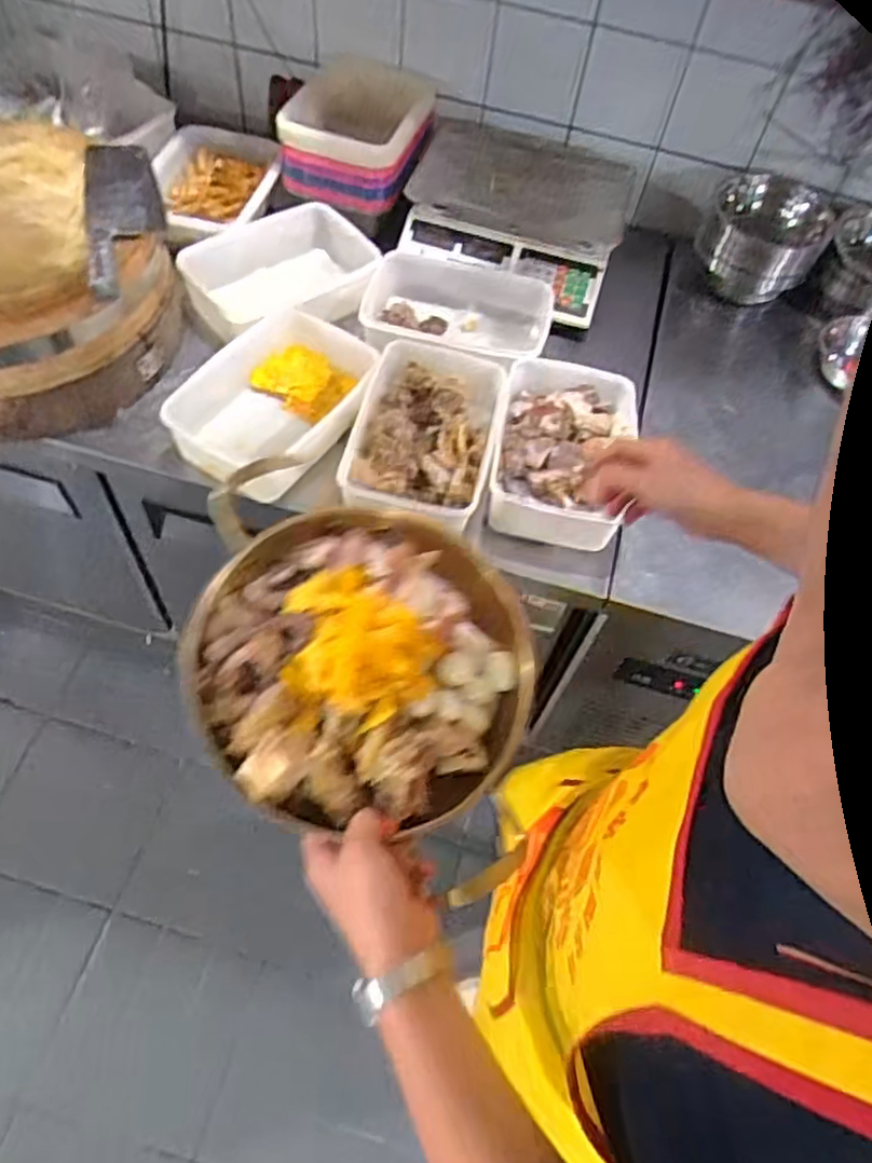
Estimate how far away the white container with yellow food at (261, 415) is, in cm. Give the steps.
Edge pixels: (200, 473), (343, 330)
Real size ~ 26.3 cm
Size in the image = sqrt((343 - 200)**2 + (473 - 330)**2) = 202 px
Focal length ~ 740 px
Depth = focal length * real size / size in the image = 740 * 26.3 / 202 = 96.3 cm
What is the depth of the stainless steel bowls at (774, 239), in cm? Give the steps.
Edge pixels: (695, 238), (832, 237)
Real size ~ 21.7 cm
Size in the image = sqrt((832 - 695)**2 + (238 - 237)**2) = 137 px
Depth = focal length * real size / size in the image = 740 * 21.7 / 137 = 117.2 cm
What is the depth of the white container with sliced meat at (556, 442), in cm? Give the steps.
Edge pixels: (580, 365), (543, 545)
Real size ~ 23.8 cm
Size in the image = sqrt((580 - 543)**2 + (545 - 365)**2) = 184 px
Depth = focal length * real size / size in the image = 740 * 23.8 / 184 = 95.7 cm
